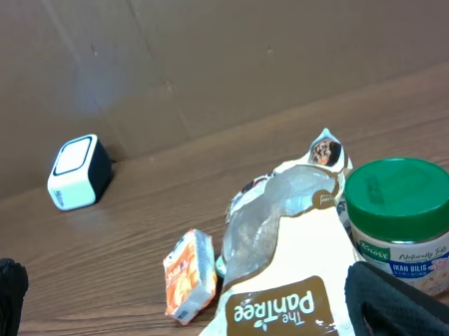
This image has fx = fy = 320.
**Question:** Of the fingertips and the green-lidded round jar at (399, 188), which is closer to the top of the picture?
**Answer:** the green-lidded round jar at (399, 188)

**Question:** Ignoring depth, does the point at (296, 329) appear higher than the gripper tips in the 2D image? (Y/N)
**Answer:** N

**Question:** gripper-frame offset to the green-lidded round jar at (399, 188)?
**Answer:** right by 14.3 cm, down by 4.0 cm, forward by 12.2 cm

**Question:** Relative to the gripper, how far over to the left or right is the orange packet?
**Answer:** left by 0.4 cm

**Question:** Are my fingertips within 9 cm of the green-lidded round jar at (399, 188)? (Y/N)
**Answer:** N

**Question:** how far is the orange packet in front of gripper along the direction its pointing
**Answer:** 16.2 cm

